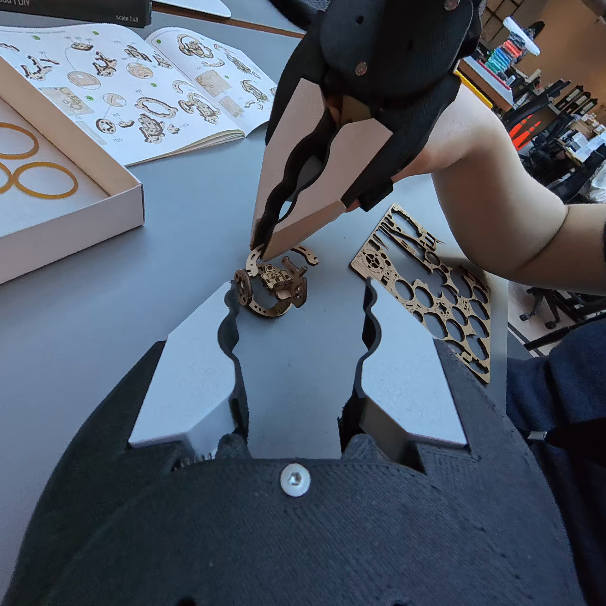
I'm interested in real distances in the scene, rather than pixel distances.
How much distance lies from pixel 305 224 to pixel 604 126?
7644 millimetres

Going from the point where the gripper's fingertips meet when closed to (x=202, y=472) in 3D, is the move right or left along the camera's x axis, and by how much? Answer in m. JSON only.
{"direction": "left", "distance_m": 0.020}

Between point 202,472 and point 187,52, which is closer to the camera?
point 202,472

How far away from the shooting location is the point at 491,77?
1.470 meters

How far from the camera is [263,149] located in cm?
26.9

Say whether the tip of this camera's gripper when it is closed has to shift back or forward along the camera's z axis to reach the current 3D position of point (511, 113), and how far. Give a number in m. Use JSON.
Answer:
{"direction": "forward", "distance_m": 1.480}

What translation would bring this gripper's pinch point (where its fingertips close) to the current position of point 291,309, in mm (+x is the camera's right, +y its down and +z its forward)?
(-8, 19, 37)

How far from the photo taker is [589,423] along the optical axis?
0.181 m

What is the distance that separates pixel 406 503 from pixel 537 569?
0.022 m

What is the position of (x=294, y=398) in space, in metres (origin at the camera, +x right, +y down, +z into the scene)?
(-0.005, 0.060, 0.158)

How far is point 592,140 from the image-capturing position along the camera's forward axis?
4122mm

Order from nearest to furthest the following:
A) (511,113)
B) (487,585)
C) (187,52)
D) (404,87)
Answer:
(487,585)
(404,87)
(187,52)
(511,113)

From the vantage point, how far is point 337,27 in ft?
0.427

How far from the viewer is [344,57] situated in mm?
130

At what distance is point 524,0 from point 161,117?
317.95 inches

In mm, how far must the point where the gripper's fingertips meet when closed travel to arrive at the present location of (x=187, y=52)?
298

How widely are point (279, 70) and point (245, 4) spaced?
0.204m

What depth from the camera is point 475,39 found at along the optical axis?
0.116m

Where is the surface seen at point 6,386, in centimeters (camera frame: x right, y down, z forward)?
(-12.3, 3.4, 10.5)

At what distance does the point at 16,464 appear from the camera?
97 millimetres

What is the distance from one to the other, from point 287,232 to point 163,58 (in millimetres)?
252

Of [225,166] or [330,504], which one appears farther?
[225,166]

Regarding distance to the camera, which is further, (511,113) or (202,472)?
(511,113)

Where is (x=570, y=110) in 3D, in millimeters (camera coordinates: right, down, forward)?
(5083, -3656, 4831)

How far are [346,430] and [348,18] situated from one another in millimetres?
228

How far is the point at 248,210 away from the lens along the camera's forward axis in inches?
8.53

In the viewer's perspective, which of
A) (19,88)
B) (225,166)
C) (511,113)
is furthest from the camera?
(511,113)
